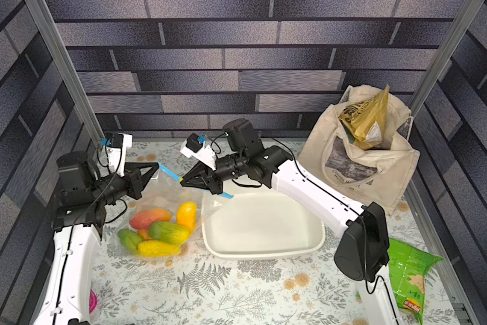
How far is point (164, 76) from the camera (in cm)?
105.6
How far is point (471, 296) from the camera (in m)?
0.886
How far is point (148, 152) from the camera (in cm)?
119.9
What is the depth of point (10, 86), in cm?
76.9
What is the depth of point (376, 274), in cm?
57.7
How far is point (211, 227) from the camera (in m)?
0.998
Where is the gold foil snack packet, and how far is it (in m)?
(362, 120), 0.948 m
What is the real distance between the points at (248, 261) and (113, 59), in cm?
76.9
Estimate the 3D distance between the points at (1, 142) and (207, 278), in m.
0.629
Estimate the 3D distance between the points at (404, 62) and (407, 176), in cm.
38.7
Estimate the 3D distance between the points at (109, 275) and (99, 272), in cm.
3.2
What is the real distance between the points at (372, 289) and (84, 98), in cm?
106.4
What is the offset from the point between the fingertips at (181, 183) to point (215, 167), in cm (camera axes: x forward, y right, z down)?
-5.0, 8.8, -4.0
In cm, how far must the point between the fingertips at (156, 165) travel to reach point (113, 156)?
11.8
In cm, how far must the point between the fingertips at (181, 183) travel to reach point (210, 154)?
12.1
